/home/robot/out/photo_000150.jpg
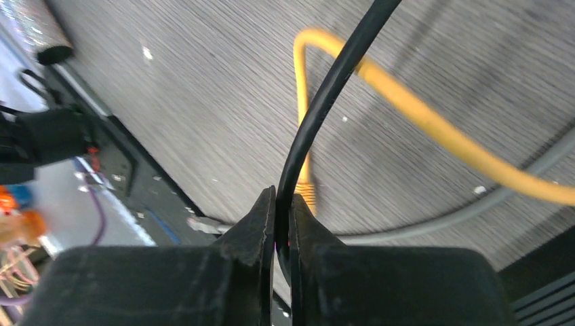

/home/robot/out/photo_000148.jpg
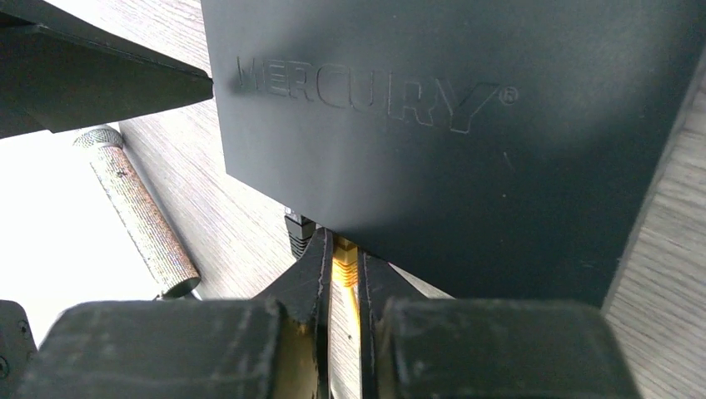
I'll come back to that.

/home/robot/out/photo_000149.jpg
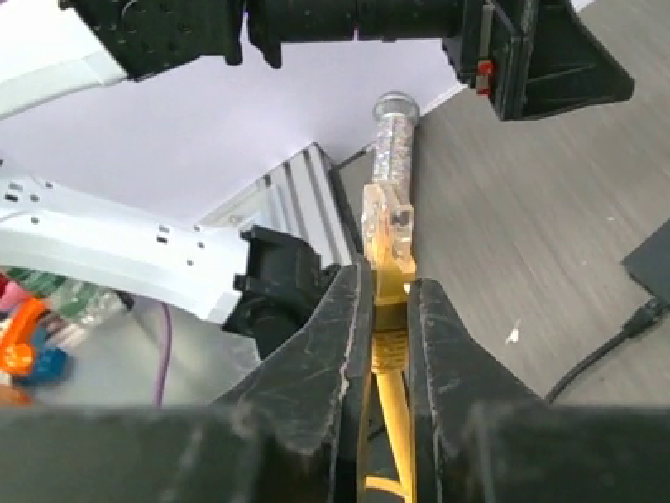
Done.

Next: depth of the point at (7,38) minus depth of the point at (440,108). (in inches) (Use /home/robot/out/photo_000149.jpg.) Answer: -15.8
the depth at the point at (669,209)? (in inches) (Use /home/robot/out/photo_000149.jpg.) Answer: 21.6
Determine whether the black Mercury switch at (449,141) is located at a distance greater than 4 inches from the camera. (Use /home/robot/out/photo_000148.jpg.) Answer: No.
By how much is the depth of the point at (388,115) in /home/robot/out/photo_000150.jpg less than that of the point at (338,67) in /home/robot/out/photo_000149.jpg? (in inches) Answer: 26.2
